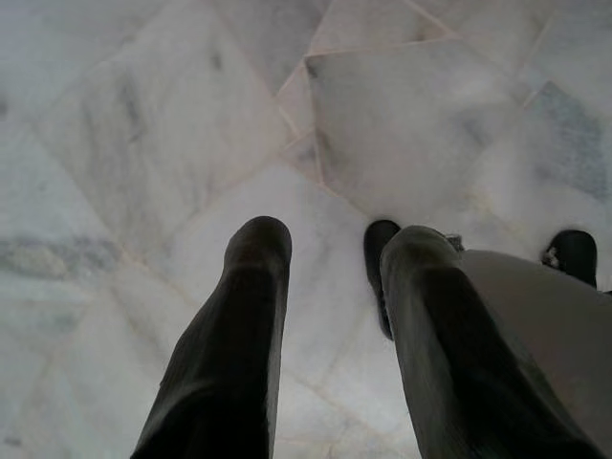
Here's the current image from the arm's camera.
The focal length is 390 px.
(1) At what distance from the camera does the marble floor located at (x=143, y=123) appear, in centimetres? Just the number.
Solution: 66.8
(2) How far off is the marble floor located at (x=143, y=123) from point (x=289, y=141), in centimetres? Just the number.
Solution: 25.7
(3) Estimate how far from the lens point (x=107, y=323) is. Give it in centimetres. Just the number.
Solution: 69.5
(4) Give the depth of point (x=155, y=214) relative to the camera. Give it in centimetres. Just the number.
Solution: 67.5
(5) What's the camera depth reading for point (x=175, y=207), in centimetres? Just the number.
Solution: 67.0
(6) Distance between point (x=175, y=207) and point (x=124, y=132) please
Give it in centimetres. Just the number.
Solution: 15.9
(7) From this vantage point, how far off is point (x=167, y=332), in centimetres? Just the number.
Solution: 68.4
